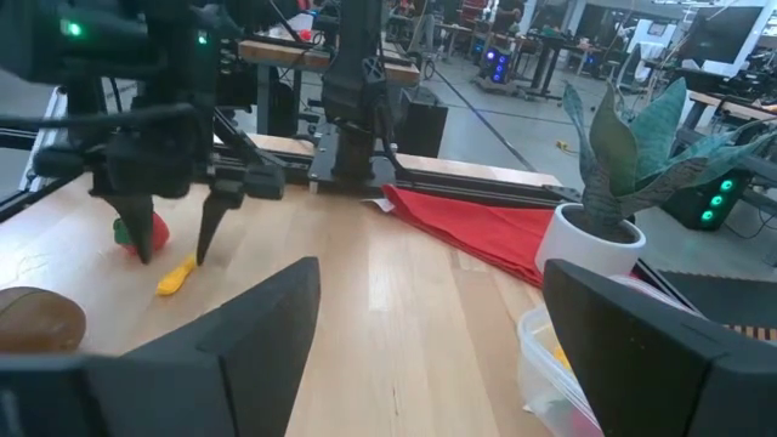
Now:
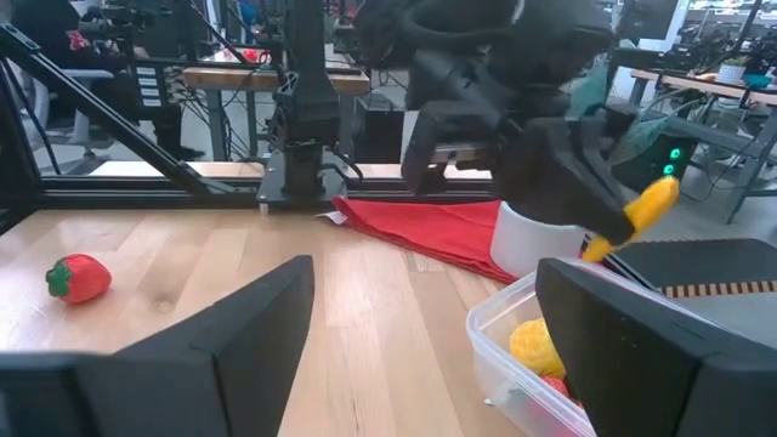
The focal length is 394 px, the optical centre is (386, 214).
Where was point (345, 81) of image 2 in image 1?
[394, 71]
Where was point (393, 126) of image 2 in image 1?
[436, 122]
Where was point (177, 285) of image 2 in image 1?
[229, 251]
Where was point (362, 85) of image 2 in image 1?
[411, 77]
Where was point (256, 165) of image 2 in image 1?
[307, 143]
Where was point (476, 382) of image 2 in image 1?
[515, 388]
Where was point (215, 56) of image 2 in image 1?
[271, 32]
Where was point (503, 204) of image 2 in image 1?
[554, 213]
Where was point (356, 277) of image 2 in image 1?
[400, 266]
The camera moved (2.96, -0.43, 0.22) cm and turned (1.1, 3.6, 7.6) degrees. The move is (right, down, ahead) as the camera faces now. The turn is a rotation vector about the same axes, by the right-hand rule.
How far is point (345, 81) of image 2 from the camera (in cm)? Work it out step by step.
Same point in image 1: (394, 71)
Lens distortion: small
Corrected for the turn = (394, 71) rotated by (-1.1, -3.6, -7.6) degrees = (351, 81)
Shift in x = 351 − 345 = 6 px, too small to triangulate
Depth ≈ 173.5 cm
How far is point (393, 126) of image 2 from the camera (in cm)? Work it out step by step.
Same point in image 1: (436, 122)
Lens distortion: small
Corrected for the turn = (436, 122) rotated by (-1.1, -3.6, -7.6) degrees = (399, 126)
Shift in x = 399 − 393 = 6 px, too small to triangulate
Depth ≈ 239.1 cm
